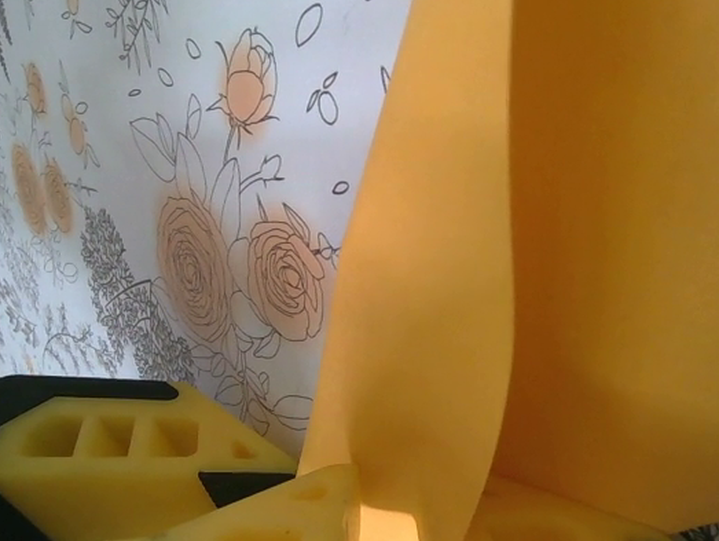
Prompt: how far away is the point at [123, 248] from the camera in this shot
Write numbers in words.
Response: eighteen centimetres

Prompt: 5 centimetres — is the point at [293, 244] closer than that to the camera? Return a boolean.
Response: false

Prompt: Along the optical axis, what's the offset from the point at [637, 132] to the point at [153, 262]? Write numbers in words.
Response: eleven centimetres

Prompt: In this photo, does the point at [0, 340] lie less than 28 centimetres from the point the shot was taken from? Return a boolean.
Response: false

